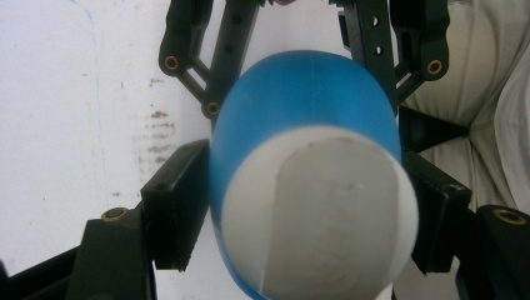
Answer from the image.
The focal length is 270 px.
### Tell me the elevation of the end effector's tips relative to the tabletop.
about 6.3 inches

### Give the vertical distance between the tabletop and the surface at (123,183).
about 0.0 inches

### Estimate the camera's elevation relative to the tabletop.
about 10.7 inches

